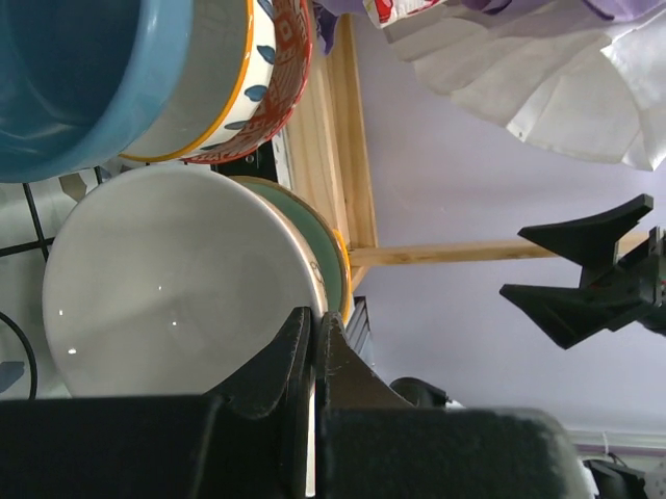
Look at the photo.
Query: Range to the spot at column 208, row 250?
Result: 169 millimetres
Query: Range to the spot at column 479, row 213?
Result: 697 millimetres
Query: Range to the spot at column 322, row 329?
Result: 121 millimetres
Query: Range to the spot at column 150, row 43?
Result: 103 millimetres
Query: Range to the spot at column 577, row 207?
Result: 654 millimetres
